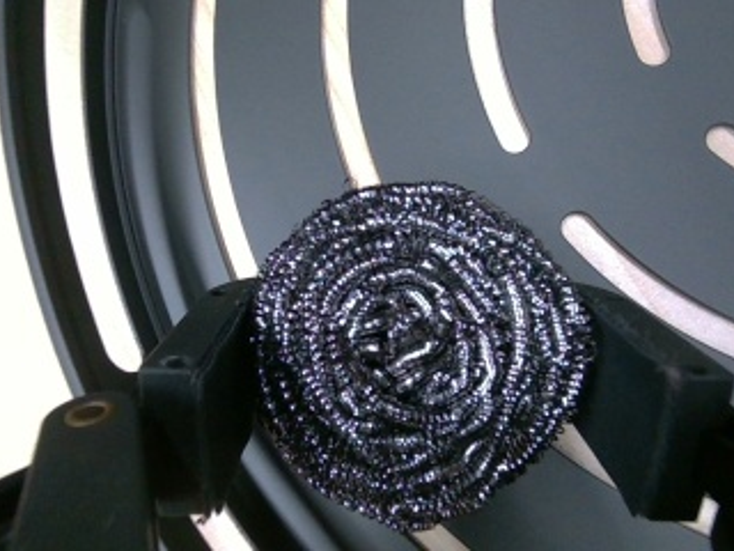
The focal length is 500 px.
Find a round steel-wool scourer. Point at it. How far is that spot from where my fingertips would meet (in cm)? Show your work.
Where the fingertips would meet: pixel (398, 304), depth ≈ 11.2 cm
Round steel-wool scourer: pixel (425, 338), depth ≈ 7.6 cm
Forward = object depth − fingertip depth = 7.6 − 11.2 = -3.6 cm
Right of the fingertips ≈ 0.1 cm
Down from the fingertips ≈ 0.3 cm
Straight-line distance = √(forward² + right² + down²) = √((-3.6)² + 0.1² + 0.3²) = 3.6 cm
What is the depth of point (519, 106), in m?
0.131
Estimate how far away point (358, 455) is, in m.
0.076
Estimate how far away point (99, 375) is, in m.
0.096
